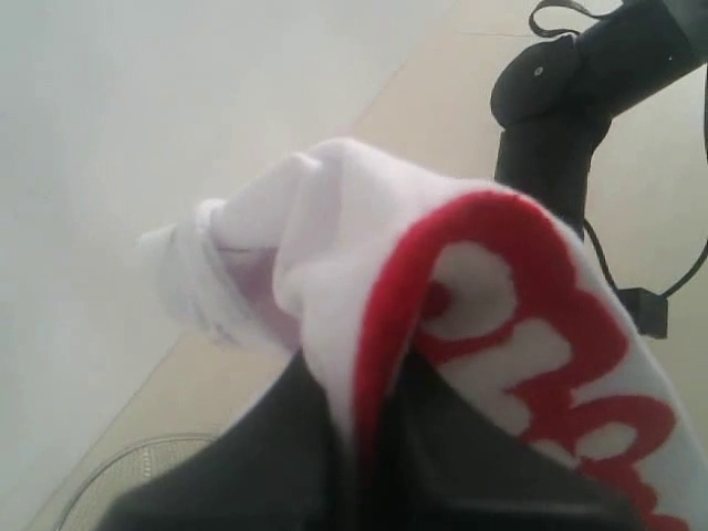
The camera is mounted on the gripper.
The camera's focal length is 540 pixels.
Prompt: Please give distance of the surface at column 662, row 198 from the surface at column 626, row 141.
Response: 11.2 centimeters

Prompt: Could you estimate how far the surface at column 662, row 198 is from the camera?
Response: 65.6 centimeters

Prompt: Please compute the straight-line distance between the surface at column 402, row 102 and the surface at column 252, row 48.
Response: 31.4 centimeters

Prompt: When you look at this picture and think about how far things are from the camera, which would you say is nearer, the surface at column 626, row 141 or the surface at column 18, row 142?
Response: The surface at column 18, row 142

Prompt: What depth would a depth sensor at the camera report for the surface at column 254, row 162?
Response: 74.8 centimeters

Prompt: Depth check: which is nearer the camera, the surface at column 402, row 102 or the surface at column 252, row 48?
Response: The surface at column 252, row 48

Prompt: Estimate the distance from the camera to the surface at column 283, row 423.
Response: 8.2 centimeters

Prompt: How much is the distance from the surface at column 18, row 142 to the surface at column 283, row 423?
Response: 51.7 centimeters

